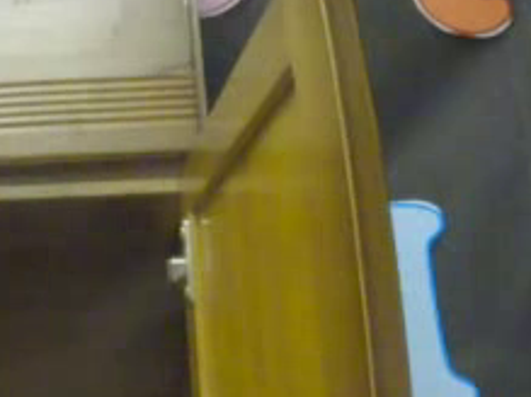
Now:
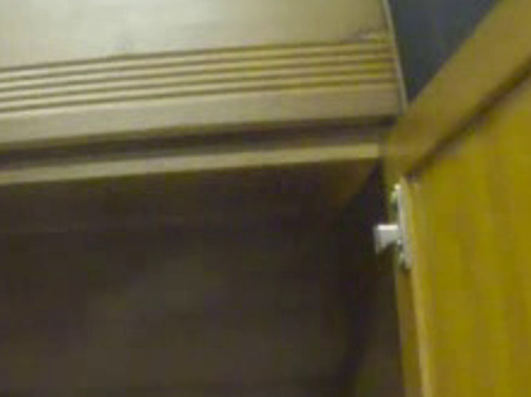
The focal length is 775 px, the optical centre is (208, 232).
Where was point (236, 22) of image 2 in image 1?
[49, 56]
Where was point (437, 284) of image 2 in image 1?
[216, 317]
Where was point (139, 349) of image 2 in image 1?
out of view
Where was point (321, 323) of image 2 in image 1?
[155, 346]
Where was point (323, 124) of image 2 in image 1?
[124, 158]
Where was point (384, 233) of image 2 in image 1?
[176, 266]
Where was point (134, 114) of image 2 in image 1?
out of view
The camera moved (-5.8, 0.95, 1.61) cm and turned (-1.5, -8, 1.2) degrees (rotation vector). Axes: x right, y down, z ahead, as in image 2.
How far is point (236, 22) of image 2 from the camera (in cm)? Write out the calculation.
Same point in image 1: (49, 56)
Lens distortion: too large to triangulate
Estimated depth ≈ 48.4 cm
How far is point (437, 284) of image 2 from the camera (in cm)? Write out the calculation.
Same point in image 1: (216, 317)
Lens distortion: too large to triangulate
Estimated depth ≈ 40.2 cm
